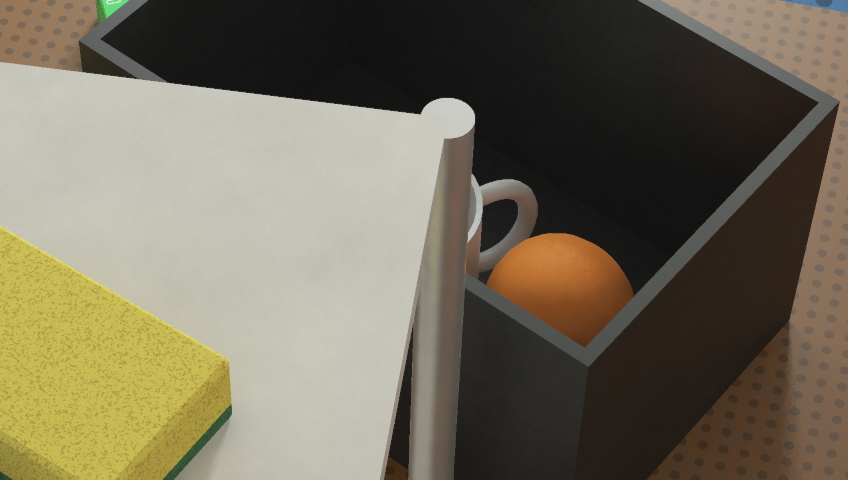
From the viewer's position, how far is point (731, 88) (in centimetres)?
119.1

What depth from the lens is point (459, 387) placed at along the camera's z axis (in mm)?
1139

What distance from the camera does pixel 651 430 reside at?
118.6 cm

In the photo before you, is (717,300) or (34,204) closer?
(34,204)

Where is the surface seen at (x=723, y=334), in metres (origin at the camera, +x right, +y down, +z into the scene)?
(0.146, 0.046, 1.201)

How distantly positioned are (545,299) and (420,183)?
0.260 m

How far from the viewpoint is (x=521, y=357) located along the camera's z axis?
1087 millimetres

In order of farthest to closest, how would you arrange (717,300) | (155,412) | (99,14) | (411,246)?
(99,14) → (717,300) → (411,246) → (155,412)

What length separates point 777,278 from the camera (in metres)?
1.228

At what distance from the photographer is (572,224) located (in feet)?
4.337

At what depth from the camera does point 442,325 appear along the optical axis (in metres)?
1.037

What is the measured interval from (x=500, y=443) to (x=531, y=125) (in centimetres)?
23.2

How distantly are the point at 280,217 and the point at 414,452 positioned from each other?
23.1 cm

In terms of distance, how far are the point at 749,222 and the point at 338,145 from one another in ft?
0.891

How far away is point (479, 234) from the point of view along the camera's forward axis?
3.969 ft

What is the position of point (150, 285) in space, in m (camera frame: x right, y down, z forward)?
(-0.099, 0.017, 0.896)

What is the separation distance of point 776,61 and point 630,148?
171 mm

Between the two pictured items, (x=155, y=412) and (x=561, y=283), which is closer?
(x=155, y=412)

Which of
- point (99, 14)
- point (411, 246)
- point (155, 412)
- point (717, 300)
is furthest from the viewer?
point (99, 14)

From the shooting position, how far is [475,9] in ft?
4.219

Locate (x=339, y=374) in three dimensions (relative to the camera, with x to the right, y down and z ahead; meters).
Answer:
(-0.030, 0.048, 0.873)

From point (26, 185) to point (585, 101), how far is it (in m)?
0.423

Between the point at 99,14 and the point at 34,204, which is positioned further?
the point at 99,14
